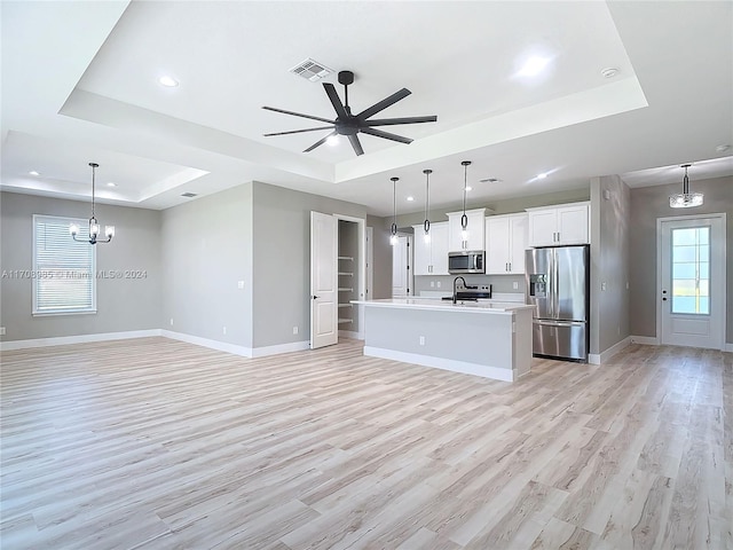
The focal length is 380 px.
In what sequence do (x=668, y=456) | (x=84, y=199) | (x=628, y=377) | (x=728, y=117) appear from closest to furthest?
1. (x=668, y=456)
2. (x=728, y=117)
3. (x=628, y=377)
4. (x=84, y=199)

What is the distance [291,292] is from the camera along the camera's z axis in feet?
21.1

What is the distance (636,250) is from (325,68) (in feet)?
23.2

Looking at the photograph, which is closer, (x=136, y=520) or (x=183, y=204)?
(x=136, y=520)

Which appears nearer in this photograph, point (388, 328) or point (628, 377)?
point (628, 377)

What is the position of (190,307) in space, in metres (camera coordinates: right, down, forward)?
(-3.40, 0.63, 7.39)

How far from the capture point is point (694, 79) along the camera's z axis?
2850mm

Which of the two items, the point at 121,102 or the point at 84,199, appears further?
the point at 84,199

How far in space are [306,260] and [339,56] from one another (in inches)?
160

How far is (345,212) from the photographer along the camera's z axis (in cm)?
744

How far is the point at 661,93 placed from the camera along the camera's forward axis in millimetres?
3047

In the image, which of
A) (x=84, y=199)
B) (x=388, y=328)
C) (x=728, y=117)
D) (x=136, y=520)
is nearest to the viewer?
(x=136, y=520)

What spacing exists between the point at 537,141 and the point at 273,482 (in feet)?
13.2

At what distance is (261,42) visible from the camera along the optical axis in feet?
9.17

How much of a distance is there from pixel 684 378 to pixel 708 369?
0.85 m

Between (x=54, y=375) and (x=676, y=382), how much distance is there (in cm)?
770

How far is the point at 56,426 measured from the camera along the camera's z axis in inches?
126

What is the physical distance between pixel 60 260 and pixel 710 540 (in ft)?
30.7

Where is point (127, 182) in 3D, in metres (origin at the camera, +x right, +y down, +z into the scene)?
(-4.21, -1.62, 6.73)

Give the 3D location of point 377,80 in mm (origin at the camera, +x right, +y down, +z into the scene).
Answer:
(95, -1686, 3318)

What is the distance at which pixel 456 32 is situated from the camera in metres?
2.67

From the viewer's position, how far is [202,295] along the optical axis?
707 cm

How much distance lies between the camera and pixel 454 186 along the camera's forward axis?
6262 mm
